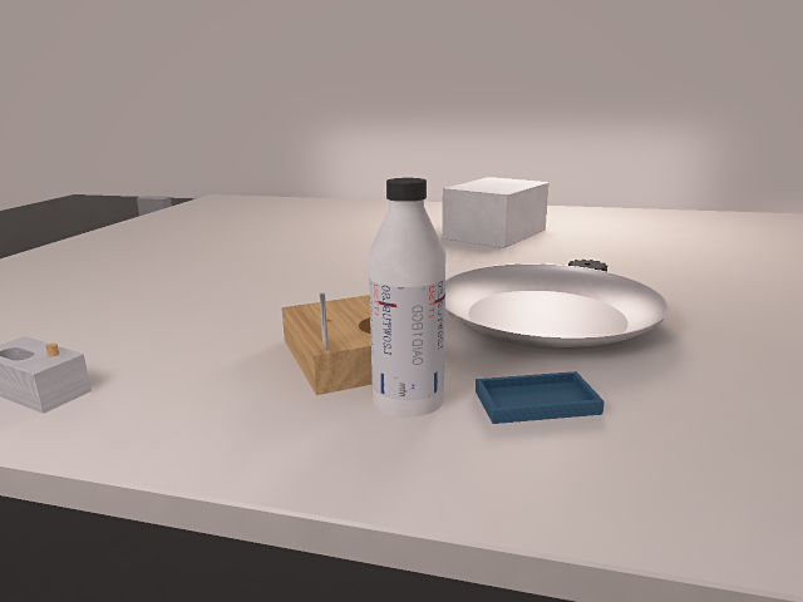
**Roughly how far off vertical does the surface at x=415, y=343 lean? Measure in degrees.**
0

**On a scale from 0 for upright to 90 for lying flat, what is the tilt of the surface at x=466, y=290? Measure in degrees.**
60

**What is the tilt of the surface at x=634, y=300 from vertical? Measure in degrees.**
59

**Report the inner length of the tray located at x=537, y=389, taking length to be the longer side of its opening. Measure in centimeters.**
8

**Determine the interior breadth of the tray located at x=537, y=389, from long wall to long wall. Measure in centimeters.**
5

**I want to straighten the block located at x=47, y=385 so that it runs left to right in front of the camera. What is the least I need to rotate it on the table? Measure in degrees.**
29

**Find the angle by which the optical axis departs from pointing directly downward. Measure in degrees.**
70

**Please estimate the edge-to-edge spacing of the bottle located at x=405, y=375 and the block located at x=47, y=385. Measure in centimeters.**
25

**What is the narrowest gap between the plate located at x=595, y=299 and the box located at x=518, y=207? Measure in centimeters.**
19

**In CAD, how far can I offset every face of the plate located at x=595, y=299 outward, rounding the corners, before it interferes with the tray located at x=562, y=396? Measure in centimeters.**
4

